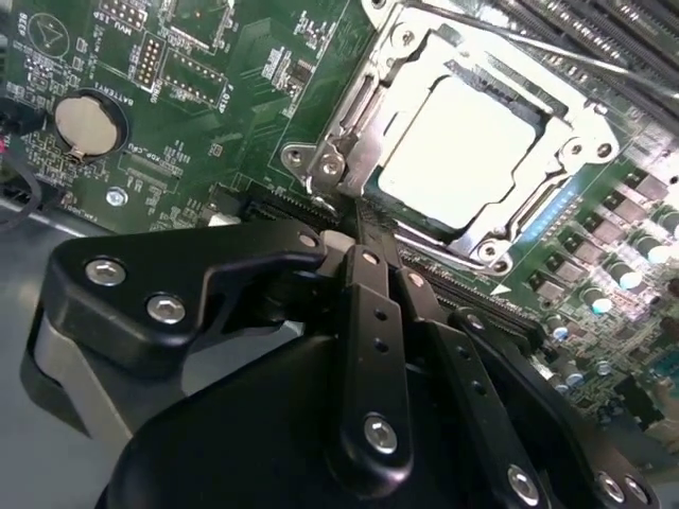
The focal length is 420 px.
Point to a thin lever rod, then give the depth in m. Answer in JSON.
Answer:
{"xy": [535, 44], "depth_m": 0.128}

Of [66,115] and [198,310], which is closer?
[198,310]

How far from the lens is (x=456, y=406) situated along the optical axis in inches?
3.04

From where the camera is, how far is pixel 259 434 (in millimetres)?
62

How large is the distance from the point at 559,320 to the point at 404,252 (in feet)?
0.255

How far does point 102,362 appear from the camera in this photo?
67 mm

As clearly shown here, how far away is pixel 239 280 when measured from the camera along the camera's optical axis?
9.2cm

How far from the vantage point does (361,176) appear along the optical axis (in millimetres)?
146

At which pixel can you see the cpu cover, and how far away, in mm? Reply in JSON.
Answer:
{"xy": [578, 139], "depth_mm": 140}

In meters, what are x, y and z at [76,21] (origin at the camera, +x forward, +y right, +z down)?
(0.129, -0.081, -0.071)

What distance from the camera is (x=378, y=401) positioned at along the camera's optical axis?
0.068 meters

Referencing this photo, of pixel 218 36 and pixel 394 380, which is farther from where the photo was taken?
pixel 218 36

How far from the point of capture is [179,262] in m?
0.081

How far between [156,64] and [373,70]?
0.070 meters

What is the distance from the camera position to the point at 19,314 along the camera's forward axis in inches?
4.93

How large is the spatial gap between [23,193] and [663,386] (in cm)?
28.9

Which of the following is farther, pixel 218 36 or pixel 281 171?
pixel 281 171

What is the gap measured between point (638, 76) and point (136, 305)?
15.8 cm

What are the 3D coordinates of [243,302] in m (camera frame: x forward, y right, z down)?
(0.102, -0.023, 0.012)
